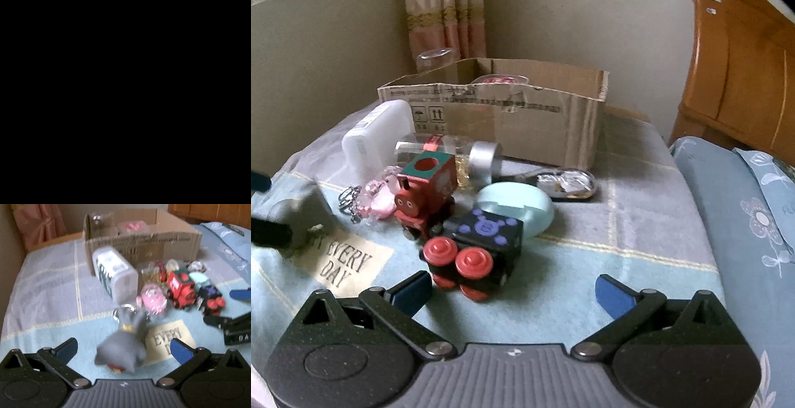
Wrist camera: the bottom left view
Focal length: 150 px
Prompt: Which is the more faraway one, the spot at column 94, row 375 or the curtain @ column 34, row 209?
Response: the curtain @ column 34, row 209

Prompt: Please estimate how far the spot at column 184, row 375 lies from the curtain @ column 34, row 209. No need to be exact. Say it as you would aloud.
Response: seven hundred fifty-one millimetres

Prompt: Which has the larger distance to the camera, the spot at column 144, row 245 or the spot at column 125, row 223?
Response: the spot at column 125, row 223

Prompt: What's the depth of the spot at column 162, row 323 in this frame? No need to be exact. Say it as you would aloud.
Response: two hundred thirteen millimetres

